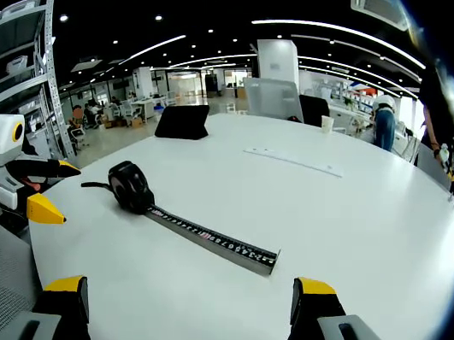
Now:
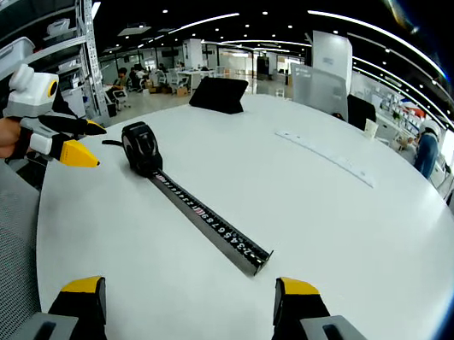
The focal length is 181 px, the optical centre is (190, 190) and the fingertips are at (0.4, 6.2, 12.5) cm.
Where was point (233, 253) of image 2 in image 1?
[247, 262]
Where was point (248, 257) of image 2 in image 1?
[261, 261]
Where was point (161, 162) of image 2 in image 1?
[152, 198]
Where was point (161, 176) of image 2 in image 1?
[156, 211]
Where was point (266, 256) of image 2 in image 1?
[275, 256]
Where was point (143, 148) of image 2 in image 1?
[135, 186]
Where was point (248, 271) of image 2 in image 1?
[263, 272]
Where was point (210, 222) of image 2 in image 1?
[219, 242]
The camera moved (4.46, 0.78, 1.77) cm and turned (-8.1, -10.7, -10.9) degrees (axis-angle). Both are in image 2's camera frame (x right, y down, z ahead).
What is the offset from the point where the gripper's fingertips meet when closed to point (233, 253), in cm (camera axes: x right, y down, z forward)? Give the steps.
Same point in image 1: (247, 262)
Lens distortion: small
With the camera's turn undone = (247, 262) rotated by (8.1, 10.7, 10.9) degrees = (270, 251)
Shift in x = 270 - 233 = 37 px
Pixels from centre = 270 - 190 = 80 px
Depth = (focal length * move right - pixels from centre * move ahead) / shift = (181 * 4.46 - 80 * 1.77) / 37 = (807.26 - 141.6) / 37 = 665.66 / 37 = 18.0 cm
Right of the camera ~ 4.6 cm
Down from the camera ~ 6.6 cm
From the fingertips = (right, down, depth) - fingertips = (4.6, 6.6, 18.0) - (0.4, 6.2, 12.5) = (4.2, 0.4, 5.5) cm
Between the fingers? no
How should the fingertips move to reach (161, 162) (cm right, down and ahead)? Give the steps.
Same point in image 1: (152, 198)
Lens distortion: small
With the camera's turn undone = (152, 198) rotated by (8.1, 10.7, 10.9) degrees = (188, 168)
Shift in x = 188 - 161 = 27 px
Pixels from centre = 188 - 190 = -2 px
Depth = (focal length * move right - pixels from centre * move ahead) / shift = (181 * 4.46 - (-2) * 1.77) / 27 = (807.26 - (-3.54)) / 27 = 810.8 / 27 = 30.0 cm
Right of the camera = (x - centre x) * depth / focal length = (161 - 190) * 30.0 / 181 = -4.8 cm
Down from the camera = (y - centre y) * depth / focal length = (162 - 190) * 30.0 / 181 = -4.6 cm
From the fingertips = (right, down, depth) - fingertips = (-4.8, -4.6, 30.0) - (0.4, 6.2, 12.5) = (-5.2, -10.8, 17.5) cm
Between the fingers? no
